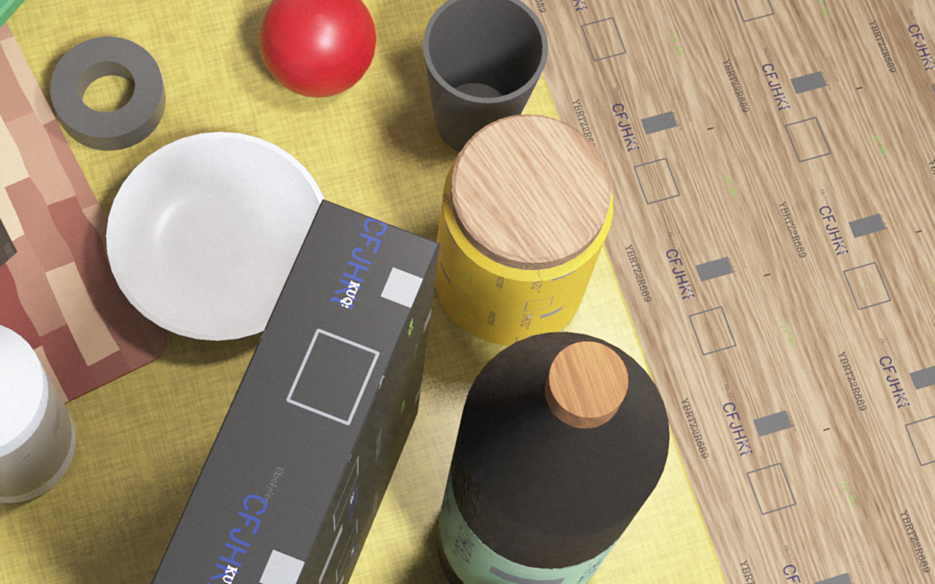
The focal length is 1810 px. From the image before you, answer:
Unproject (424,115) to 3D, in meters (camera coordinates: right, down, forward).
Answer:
(-0.025, -0.103, 1.055)

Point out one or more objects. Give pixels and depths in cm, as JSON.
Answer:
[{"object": "cup", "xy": [481, 63], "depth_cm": 104.0}]

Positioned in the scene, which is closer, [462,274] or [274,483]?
[274,483]

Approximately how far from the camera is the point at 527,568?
81.9 cm

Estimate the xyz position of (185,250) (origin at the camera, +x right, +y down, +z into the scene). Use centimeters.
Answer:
(-15.8, -2.3, 101.2)

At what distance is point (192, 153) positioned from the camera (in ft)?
3.330

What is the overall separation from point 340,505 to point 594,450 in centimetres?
11.2

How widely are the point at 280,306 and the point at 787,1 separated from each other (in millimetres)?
1550

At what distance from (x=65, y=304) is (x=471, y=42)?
0.884 feet

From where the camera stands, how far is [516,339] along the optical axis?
99.5 centimetres

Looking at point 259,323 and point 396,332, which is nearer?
point 396,332

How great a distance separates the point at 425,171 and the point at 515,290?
152mm

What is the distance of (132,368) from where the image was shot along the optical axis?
39.06 inches

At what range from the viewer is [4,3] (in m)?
1.044

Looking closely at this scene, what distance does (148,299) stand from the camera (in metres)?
0.989

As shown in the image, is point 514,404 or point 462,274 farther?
point 462,274

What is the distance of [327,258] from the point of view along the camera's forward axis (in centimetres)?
73.7

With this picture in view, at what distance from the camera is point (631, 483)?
735 millimetres
